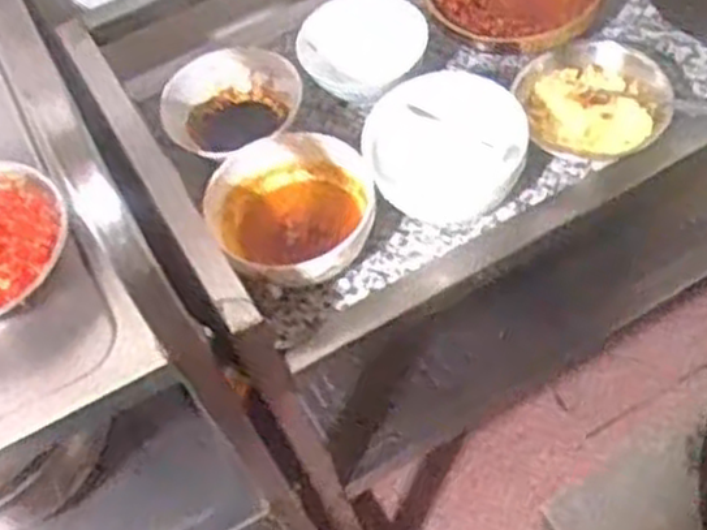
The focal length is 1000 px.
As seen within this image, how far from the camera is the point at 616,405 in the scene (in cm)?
142.7

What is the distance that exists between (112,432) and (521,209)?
0.447 m

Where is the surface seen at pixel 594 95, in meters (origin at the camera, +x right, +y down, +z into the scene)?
(0.230, -0.162, 0.942)

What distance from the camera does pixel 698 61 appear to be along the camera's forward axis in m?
0.973

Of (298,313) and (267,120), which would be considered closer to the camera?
(298,313)

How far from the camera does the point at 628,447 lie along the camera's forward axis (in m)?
1.444

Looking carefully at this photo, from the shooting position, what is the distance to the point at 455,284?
3.027 ft

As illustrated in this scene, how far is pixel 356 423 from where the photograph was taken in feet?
3.926

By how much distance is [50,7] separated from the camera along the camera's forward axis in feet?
3.520

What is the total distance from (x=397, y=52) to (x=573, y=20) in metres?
0.180

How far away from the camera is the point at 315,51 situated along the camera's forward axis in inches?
39.50

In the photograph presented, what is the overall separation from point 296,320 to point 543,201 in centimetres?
25.4

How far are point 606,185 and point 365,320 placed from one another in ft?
0.866

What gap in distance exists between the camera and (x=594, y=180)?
0.931 m

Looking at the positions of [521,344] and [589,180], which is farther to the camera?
[521,344]

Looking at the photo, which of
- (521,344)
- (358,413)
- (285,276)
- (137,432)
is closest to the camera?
(285,276)

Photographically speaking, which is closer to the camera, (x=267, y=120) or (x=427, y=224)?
(x=427, y=224)

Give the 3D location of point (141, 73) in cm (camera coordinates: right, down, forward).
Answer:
(-21.6, -19.7, 107.3)

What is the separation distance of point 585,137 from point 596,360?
545 mm

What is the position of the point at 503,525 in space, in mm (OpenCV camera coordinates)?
(209, 365, 1383)

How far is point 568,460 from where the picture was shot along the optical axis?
4.663 feet

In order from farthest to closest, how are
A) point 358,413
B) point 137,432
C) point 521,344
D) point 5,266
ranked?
1. point 521,344
2. point 358,413
3. point 137,432
4. point 5,266

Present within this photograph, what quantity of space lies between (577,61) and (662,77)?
89 mm
